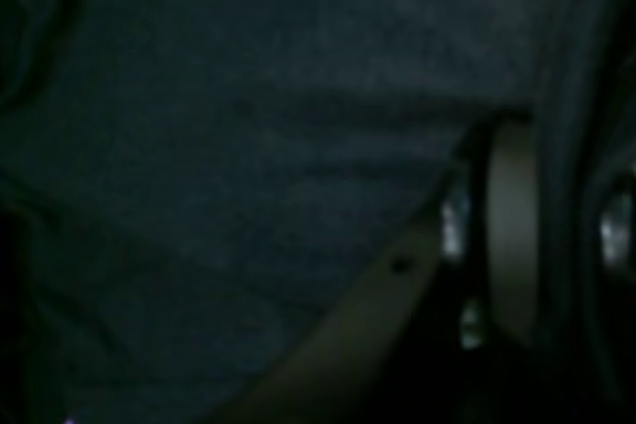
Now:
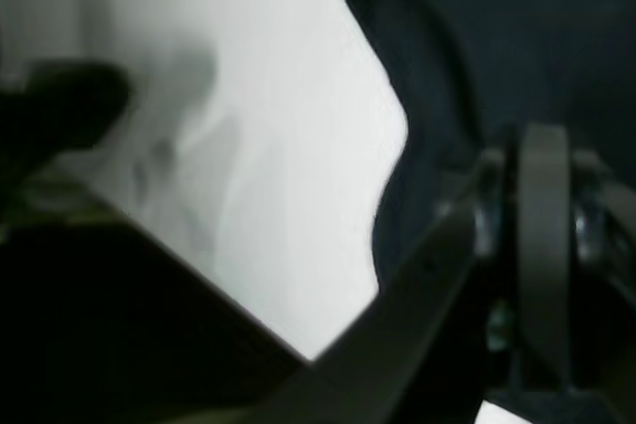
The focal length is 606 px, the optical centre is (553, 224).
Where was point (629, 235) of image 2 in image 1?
on the gripper
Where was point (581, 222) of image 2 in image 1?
on the gripper
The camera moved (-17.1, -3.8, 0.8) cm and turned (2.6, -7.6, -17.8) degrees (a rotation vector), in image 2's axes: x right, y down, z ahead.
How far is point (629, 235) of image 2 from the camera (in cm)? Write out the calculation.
Same point in image 1: it moves with the camera, so can't triangulate
Depth ~ 9.1 cm
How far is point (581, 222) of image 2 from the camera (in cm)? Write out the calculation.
Same point in image 1: it moves with the camera, so can't triangulate
Depth ~ 9.5 cm
